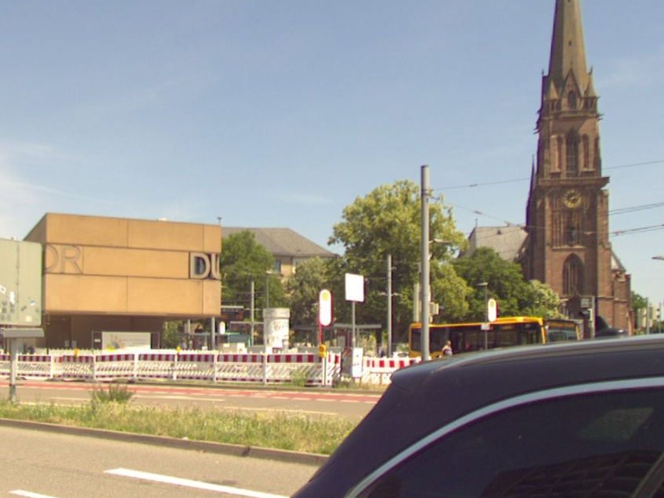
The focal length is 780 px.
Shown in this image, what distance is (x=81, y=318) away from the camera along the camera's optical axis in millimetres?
39087

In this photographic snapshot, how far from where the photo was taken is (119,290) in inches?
1492

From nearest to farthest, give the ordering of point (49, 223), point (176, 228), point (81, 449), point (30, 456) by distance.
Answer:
1. point (30, 456)
2. point (81, 449)
3. point (49, 223)
4. point (176, 228)

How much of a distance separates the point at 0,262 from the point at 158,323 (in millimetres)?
29108

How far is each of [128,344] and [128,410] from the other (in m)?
26.1

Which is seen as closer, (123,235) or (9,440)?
(9,440)

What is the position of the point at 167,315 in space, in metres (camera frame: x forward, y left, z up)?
(39.00, 8.65, -3.26)

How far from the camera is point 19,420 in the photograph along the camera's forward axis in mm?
12024

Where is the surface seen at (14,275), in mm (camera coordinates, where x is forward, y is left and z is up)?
(14428, 6206, -449)

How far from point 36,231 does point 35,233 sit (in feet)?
0.76

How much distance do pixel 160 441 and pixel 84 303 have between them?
28.9 metres

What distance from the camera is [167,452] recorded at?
31.6ft

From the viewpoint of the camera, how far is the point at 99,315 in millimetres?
37285

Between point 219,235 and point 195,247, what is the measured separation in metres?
1.46

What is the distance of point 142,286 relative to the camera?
38.5 m

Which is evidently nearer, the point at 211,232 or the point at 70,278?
the point at 70,278

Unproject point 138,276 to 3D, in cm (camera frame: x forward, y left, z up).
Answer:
(3848, 1000, -130)

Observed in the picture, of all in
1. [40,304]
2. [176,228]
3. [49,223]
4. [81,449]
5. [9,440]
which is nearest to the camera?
[81,449]

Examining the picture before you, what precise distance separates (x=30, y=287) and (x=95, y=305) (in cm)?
2324

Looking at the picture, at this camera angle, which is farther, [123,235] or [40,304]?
[123,235]

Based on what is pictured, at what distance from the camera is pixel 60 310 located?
36.3 meters

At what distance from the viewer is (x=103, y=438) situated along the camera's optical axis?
1049 centimetres

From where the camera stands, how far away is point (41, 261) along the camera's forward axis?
1508cm
